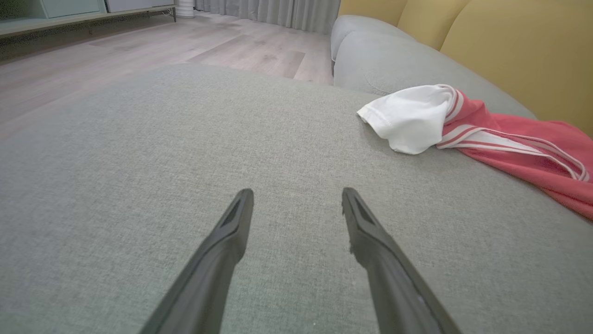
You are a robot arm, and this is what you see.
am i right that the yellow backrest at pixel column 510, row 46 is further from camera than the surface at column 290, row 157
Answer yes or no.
yes
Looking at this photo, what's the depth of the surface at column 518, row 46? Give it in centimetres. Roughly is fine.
80 centimetres
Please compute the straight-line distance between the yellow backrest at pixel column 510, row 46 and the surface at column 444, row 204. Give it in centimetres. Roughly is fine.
108 centimetres
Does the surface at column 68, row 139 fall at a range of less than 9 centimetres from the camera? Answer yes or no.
no
